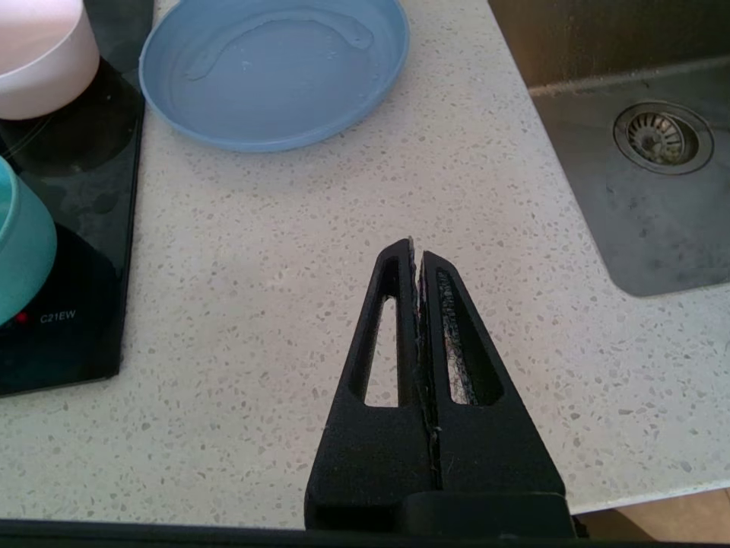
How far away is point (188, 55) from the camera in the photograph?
0.402 metres

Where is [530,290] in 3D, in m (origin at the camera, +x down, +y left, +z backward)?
(0.010, -0.098, -0.293)

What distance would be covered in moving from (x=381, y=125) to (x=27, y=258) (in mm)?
246

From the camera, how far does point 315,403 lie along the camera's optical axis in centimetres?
27.3

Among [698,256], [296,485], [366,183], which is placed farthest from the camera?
[698,256]

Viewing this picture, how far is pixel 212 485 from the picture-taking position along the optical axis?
25.6 cm

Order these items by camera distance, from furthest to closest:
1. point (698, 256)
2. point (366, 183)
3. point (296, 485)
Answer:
1. point (698, 256)
2. point (366, 183)
3. point (296, 485)

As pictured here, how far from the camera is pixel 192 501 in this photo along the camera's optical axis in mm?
254

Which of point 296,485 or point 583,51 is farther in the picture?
point 583,51

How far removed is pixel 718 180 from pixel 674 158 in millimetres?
53

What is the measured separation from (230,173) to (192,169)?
0.095 ft

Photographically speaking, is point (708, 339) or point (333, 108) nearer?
point (708, 339)

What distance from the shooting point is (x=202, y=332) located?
29.8cm

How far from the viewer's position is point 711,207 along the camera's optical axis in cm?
55.9

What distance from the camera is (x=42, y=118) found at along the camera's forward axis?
38.4 centimetres

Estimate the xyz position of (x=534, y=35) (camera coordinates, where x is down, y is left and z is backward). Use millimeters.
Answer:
(-282, -200, -586)

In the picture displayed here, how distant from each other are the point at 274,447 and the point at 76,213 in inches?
8.58

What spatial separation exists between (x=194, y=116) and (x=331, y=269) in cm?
16.7

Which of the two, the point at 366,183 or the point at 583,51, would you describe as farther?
the point at 583,51

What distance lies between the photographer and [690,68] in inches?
25.44

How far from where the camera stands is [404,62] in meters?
0.396

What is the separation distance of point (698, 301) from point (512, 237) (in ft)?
0.366

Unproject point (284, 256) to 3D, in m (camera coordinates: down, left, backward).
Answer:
(-0.011, 0.052, -0.316)
